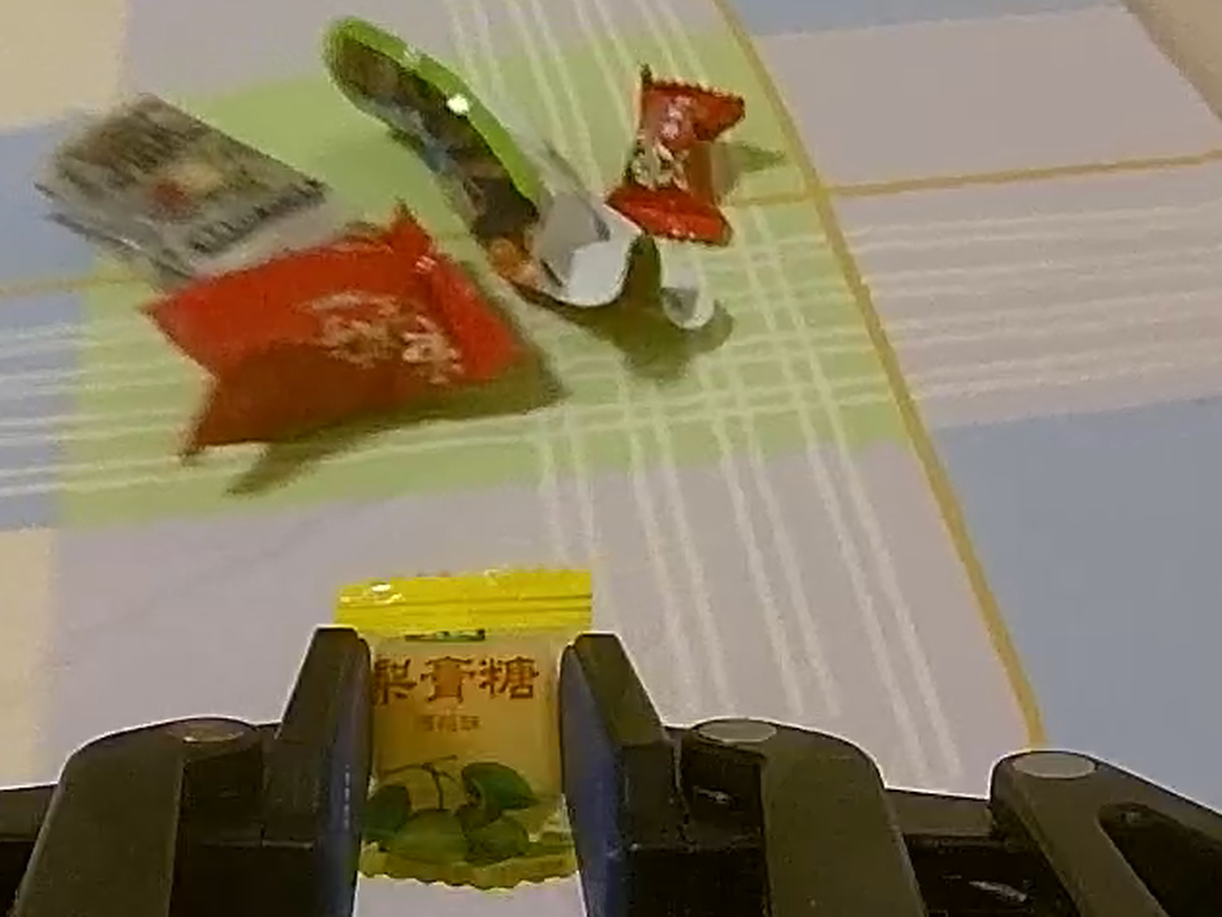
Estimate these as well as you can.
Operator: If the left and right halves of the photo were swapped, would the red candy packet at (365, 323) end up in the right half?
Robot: yes
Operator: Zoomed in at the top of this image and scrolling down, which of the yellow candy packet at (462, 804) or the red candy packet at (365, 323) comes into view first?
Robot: the red candy packet
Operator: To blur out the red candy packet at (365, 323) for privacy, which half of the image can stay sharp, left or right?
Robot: right
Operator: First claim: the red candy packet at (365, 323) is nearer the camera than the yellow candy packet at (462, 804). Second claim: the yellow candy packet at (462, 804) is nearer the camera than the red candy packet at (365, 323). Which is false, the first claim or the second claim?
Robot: the first claim
